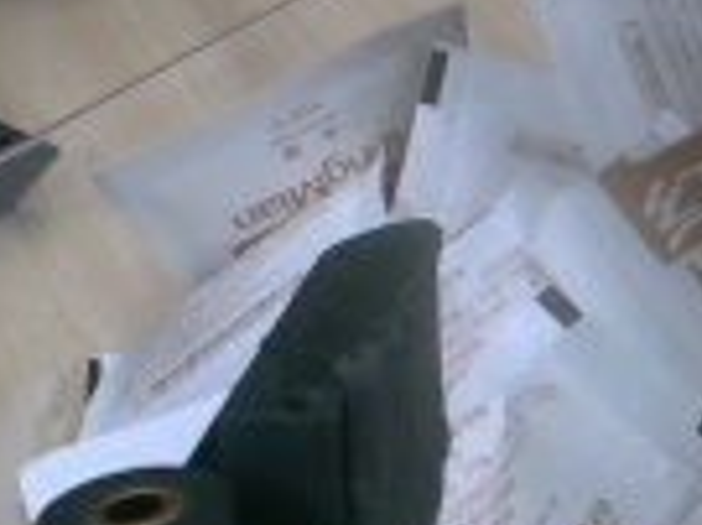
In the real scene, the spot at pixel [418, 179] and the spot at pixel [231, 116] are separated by 0.033 metres, point to point.
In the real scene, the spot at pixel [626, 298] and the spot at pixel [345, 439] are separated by 0.097 metres, point to point.
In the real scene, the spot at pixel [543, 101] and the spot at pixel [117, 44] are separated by 0.147 metres, point to point.
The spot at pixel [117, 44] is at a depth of 0.304 metres.
